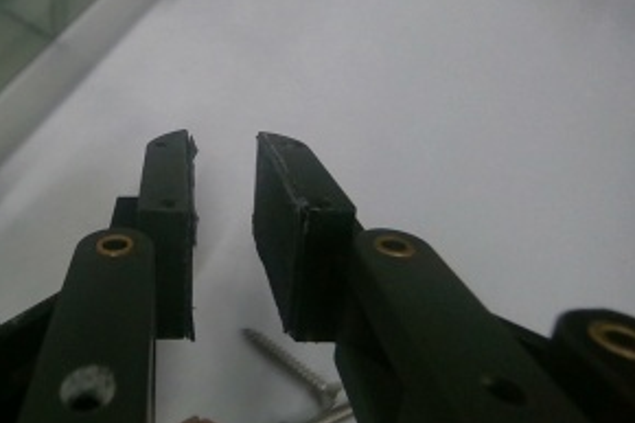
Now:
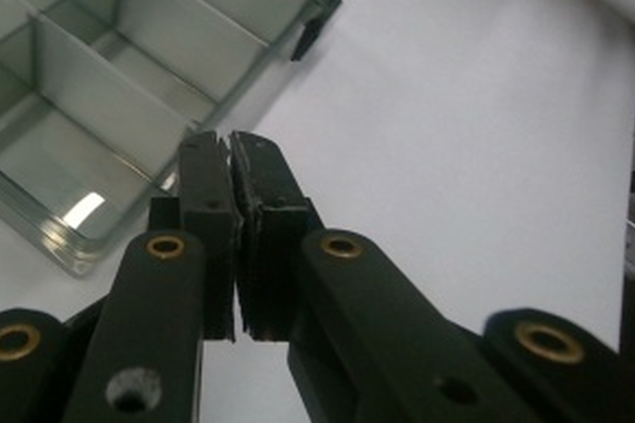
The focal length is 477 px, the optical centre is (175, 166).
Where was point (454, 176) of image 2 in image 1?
[403, 105]
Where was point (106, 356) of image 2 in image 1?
on the gripper
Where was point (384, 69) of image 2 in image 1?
out of view
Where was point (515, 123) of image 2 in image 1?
[492, 29]
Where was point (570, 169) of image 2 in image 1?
[569, 84]
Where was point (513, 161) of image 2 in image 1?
[489, 78]
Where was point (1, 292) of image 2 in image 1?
out of view
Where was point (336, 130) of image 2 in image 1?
[228, 54]
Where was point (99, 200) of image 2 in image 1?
out of view
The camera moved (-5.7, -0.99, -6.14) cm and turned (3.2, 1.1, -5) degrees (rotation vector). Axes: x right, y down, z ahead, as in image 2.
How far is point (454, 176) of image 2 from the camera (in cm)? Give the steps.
In image 1: (403, 105)
Lens distortion: small
With the camera's turn undone = (403, 105) rotated by (-3.2, -1.1, 5) degrees = (394, 152)
Disparity in x = 394 - 454 = -60 px
Pixels from centre = 394 - 175 = 219 px
Depth = (focal length * move right - pixels from centre * move ahead) / disparity = (477 * (-5.7) - 219 * (-6.14)) / (-60) = (-2718.9 - (-1344.66)) / (-60) = -1374.24 / (-60) = 22.9 cm
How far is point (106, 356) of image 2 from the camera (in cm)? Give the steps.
In image 1: it moves with the camera, so can't triangulate
Depth by eye ≈ 5.0 cm
